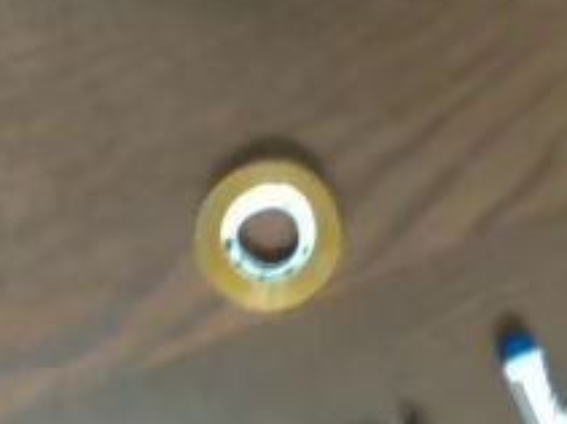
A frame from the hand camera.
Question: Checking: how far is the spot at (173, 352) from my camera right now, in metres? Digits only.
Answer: 0.343

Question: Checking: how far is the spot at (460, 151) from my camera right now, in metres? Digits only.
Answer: 0.357

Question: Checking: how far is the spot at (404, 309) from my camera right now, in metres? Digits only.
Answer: 0.347

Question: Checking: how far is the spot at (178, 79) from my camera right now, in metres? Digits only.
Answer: 0.358

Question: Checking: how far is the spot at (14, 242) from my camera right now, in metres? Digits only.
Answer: 0.348

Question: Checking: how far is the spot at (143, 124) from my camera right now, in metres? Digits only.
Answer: 0.355

